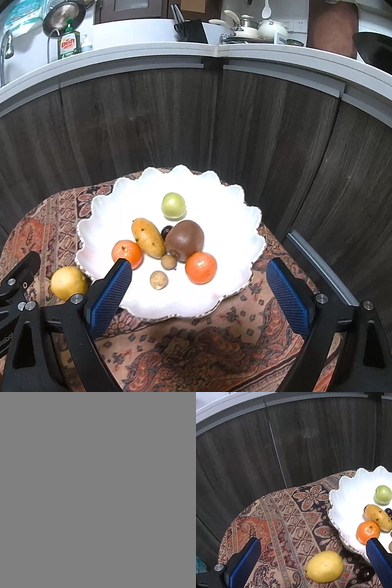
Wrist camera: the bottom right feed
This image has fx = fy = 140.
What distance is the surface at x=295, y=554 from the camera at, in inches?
I'd estimate 10.3 in.
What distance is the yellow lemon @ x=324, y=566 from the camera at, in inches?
I'd estimate 7.3 in.
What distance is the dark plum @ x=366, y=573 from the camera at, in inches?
I'd estimate 7.6 in.
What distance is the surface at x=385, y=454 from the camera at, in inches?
I'd estimate 19.8 in.
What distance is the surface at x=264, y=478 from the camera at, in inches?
I'd estimate 19.4 in.
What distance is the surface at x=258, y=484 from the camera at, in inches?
I'd estimate 19.5 in.
